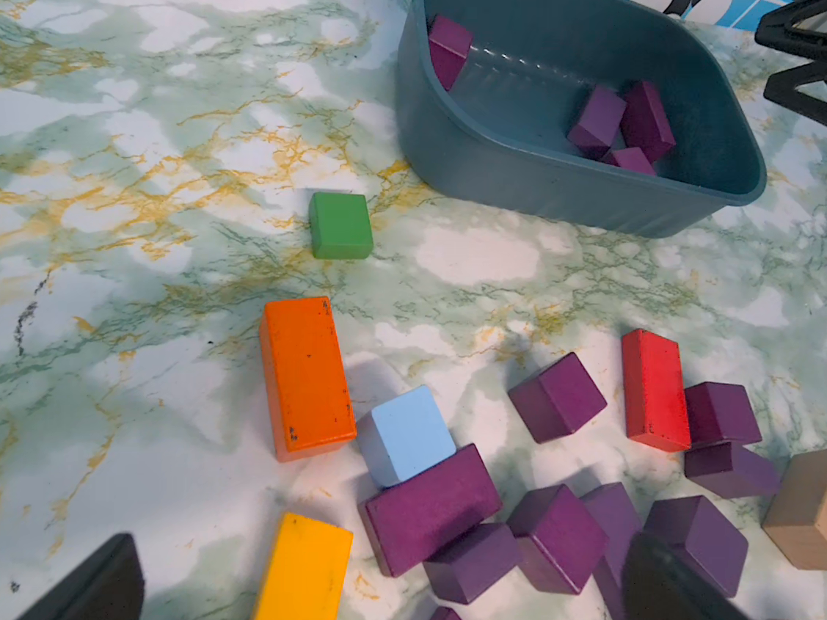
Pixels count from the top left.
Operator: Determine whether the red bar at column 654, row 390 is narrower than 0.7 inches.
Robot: No.
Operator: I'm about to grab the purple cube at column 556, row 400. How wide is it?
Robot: 1.5 inches.
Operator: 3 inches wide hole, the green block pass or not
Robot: Yes.
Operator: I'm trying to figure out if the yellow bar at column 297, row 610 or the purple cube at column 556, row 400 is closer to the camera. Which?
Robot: The yellow bar.
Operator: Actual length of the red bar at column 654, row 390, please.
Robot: 2.5 inches.
